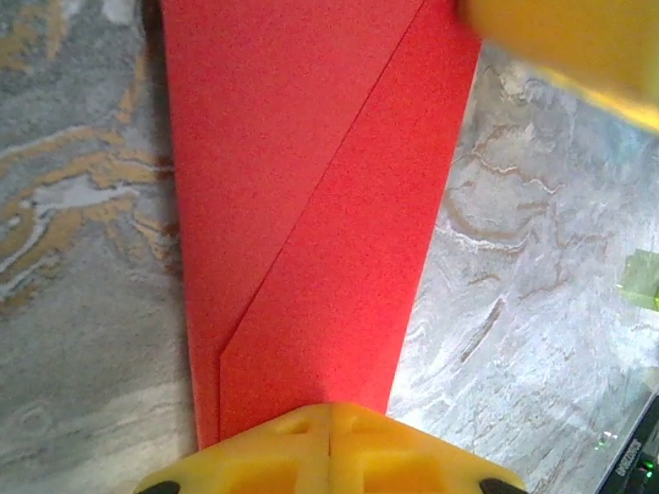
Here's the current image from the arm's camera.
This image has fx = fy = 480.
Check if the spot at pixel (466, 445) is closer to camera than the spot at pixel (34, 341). no
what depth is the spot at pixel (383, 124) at 3.4 inches, roughly.
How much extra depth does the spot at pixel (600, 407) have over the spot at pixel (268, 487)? By about 7.9 inches.
